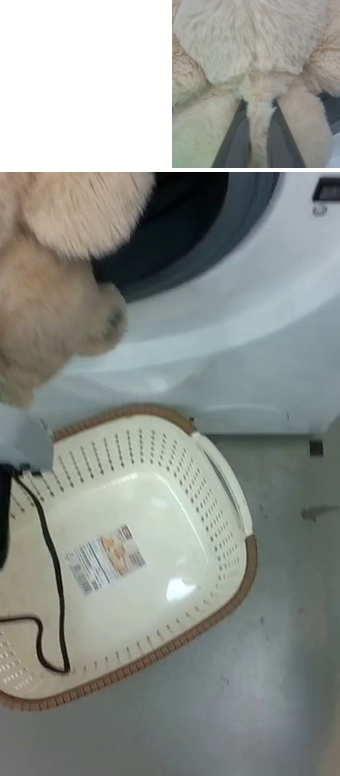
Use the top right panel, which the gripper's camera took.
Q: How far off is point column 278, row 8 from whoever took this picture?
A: Estimated at 0.077 m.
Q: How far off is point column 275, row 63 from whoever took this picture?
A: Estimated at 0.084 m.
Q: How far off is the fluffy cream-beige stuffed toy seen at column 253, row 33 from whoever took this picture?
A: Estimated at 0.079 m.
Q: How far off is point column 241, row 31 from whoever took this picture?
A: Estimated at 0.079 m.
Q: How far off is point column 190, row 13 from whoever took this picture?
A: Estimated at 0.081 m.
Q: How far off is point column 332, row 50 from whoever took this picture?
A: Estimated at 0.096 m.
